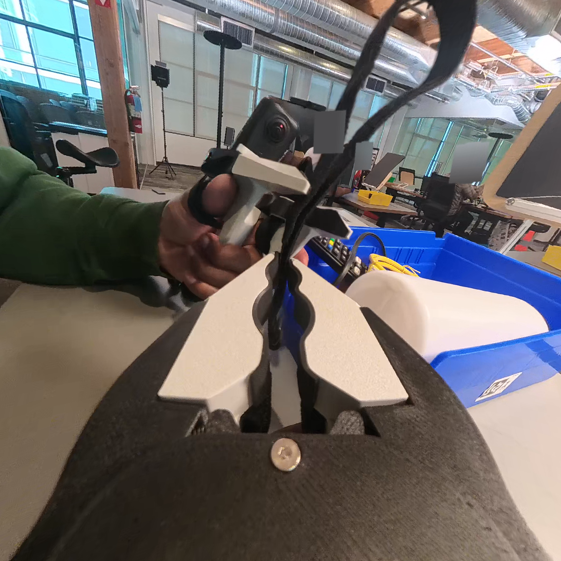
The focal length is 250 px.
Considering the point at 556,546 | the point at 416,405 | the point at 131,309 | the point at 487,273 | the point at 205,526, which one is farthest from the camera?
the point at 487,273

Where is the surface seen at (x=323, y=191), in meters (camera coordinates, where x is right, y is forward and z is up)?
(0.021, 0.116, 0.041)

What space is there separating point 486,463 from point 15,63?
625.2 cm

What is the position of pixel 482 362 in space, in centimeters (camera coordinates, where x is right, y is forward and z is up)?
(12.2, 14.8, -4.9)

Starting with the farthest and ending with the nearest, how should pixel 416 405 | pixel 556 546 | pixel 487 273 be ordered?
1. pixel 487 273
2. pixel 556 546
3. pixel 416 405

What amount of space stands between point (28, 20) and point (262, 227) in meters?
6.349

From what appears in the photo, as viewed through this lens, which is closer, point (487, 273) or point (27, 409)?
point (27, 409)

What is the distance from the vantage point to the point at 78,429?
0.163 m

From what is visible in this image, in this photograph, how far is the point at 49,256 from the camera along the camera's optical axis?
10.76 inches

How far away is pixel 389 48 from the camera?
14.405ft

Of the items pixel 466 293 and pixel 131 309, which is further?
pixel 131 309

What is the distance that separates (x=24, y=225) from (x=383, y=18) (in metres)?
0.346

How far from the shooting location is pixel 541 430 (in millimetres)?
216

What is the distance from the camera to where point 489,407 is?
23.0cm

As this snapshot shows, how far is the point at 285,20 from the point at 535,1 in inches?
132.22

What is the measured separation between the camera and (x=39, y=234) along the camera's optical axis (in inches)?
10.54

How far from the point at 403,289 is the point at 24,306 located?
0.335 m

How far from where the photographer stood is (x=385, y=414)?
2.40 inches

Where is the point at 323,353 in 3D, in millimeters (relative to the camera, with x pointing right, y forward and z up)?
(13, 76, -22)

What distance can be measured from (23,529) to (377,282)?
8.75 inches

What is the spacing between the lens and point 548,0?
2.618 meters

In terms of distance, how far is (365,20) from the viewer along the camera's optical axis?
398.5 cm
